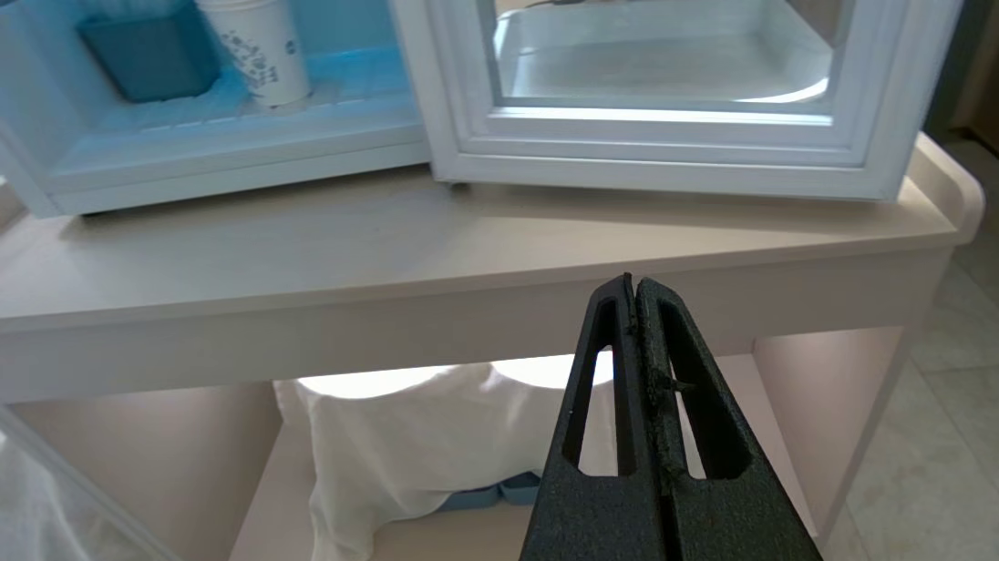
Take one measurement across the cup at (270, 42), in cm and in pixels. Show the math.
Real size ≈ 6.0 cm
Endpoints: (230, 55), (297, 35)
Size in the image = √((297 - 230)² + (55 - 35)²) = 70 px
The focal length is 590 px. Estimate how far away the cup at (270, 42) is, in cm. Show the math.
Distance from the camera = focal length × real size / size in the image = 590 × 6.0 / 70 = 50.6 cm
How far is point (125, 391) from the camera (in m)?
0.513
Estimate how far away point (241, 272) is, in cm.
46.1
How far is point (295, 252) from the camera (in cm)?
47.5
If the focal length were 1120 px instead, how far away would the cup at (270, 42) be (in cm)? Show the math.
Distance from the camera = focal length × real size / size in the image = 1120 × 6.0 / 70 = 96.0 cm
